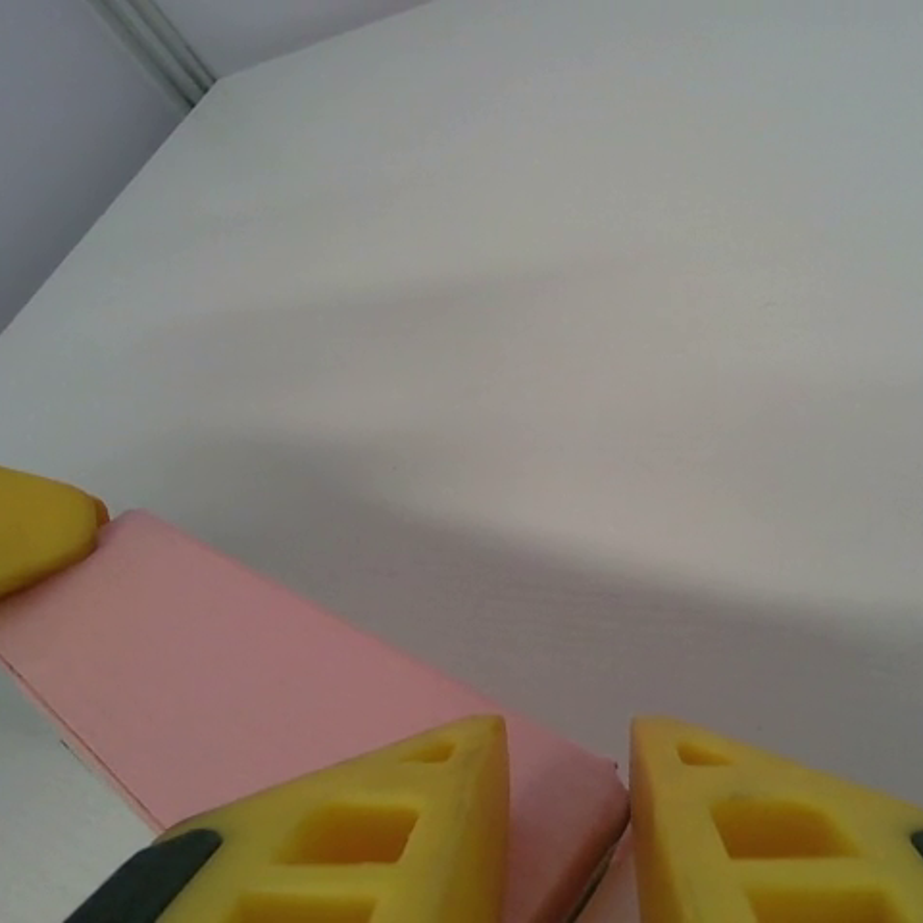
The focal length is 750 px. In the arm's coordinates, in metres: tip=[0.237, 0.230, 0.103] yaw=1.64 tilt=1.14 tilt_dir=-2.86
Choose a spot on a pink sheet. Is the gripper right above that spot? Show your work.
Pink sheet: pixel (206, 687)
Where the gripper would land: (597, 758)
Offset right in the picture ≈ -0.074 m
Offset up in the picture ≈ 0.020 m
Picture right, in the arm's axes = (cos(yaw), sin(yaw)) = (cos(1.64), sin(1.64)) = (-0.069, 0.998)
Picture up, in the arm's axes = (-sin(yaw), cos(yaw)) = (-0.998, -0.069)
Move = offset right × picture right + offset up × picture up = -0.074 × (-0.069, 0.998) + 0.020 × (-0.998, -0.069) = (-0.015, -0.075) m
Target = tip + move = (0.237, 0.230) + (-0.015, -0.075) = (0.222, 0.155) m
Length of the move = √((-0.015)² + (-0.075)²) = 0.076 m
Lined up (within 0.02 m)? 0.076 ≥ 0.02, so no
